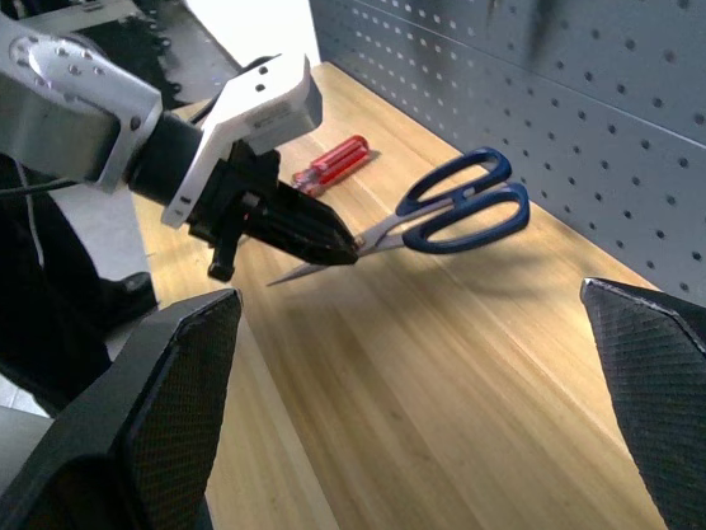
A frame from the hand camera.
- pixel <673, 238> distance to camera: 30cm
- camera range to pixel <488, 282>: 35cm
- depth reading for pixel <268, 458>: 27cm
